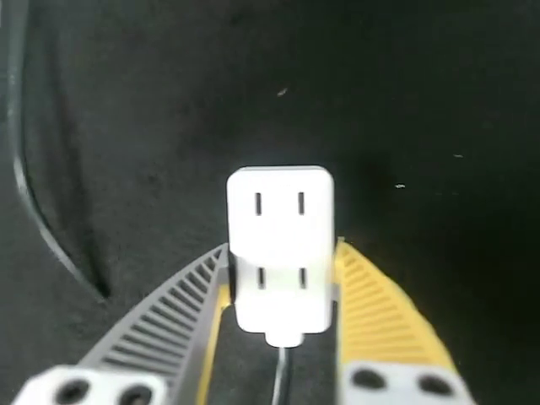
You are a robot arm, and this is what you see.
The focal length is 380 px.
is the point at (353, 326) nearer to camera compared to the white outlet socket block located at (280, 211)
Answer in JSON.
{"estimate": true}
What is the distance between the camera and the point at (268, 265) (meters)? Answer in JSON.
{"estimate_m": 0.119}
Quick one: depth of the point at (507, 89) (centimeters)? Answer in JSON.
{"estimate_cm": 12.1}
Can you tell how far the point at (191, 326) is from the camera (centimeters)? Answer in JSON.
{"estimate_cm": 9.2}
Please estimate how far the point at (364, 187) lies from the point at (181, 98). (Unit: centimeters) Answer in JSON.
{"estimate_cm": 7.0}
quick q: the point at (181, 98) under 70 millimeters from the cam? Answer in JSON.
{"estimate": false}
